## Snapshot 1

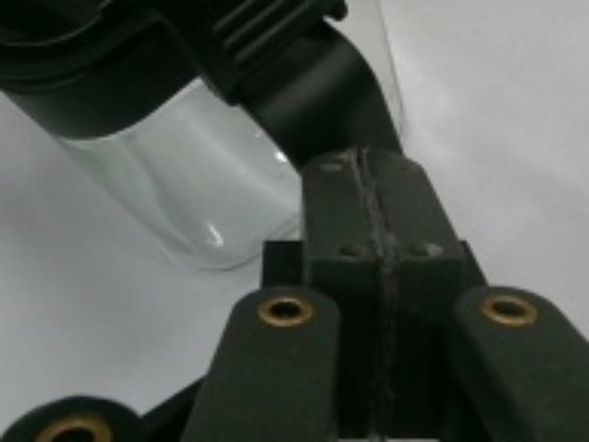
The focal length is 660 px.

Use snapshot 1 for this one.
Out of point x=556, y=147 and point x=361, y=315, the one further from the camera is point x=556, y=147.
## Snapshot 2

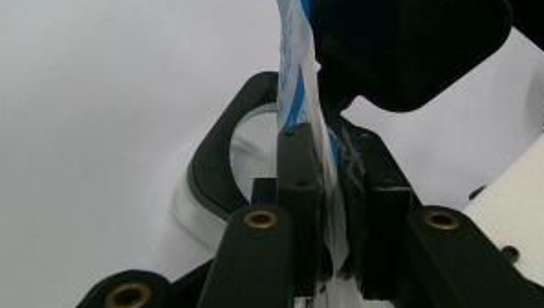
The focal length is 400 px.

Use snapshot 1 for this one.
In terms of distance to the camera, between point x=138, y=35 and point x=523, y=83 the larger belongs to point x=523, y=83.
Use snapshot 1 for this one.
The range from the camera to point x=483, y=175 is 165 millimetres.
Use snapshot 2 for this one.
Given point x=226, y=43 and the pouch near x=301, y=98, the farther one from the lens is point x=226, y=43.
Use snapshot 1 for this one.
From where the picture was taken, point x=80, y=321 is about 180 millimetres away.
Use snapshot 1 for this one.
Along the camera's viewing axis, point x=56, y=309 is 183 millimetres out.
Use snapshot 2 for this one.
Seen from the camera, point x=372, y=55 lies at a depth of 178 millimetres.
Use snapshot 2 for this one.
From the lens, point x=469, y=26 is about 151 millimetres away.
